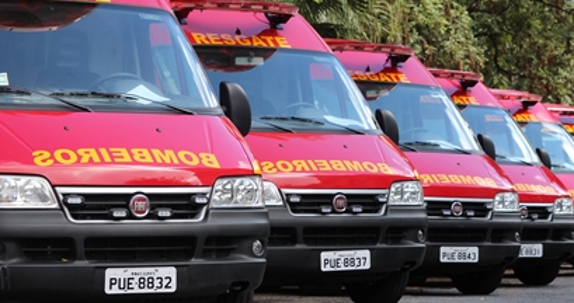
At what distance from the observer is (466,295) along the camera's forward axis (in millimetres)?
14942

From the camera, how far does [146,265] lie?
8851 mm

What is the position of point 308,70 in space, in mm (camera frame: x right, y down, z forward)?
(160, -613, 12736)

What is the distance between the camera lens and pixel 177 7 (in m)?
12.6

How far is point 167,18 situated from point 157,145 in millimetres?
1473

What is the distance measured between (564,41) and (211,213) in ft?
80.3

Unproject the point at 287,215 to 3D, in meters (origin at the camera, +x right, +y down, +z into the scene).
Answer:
(0.00, 0.43, 11.38)

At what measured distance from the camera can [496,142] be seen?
55.8ft

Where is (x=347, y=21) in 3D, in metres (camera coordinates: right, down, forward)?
(0.78, -1.68, 21.70)

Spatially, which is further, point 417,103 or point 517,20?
point 517,20

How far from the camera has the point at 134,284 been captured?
883cm

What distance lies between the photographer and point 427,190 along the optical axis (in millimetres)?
13964

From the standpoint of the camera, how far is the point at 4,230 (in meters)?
8.45

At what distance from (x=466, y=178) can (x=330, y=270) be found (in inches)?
121

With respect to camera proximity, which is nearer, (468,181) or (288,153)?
(288,153)

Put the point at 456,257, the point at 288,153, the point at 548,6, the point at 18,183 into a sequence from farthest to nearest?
the point at 548,6 → the point at 456,257 → the point at 288,153 → the point at 18,183

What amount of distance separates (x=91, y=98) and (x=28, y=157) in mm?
861

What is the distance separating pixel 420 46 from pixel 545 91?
613 cm

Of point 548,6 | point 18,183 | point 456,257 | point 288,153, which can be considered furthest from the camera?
point 548,6

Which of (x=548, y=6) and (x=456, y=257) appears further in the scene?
(x=548, y=6)

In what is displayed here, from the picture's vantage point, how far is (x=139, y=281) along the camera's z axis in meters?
8.84

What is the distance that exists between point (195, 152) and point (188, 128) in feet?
0.86

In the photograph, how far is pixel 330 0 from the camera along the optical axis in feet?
71.9
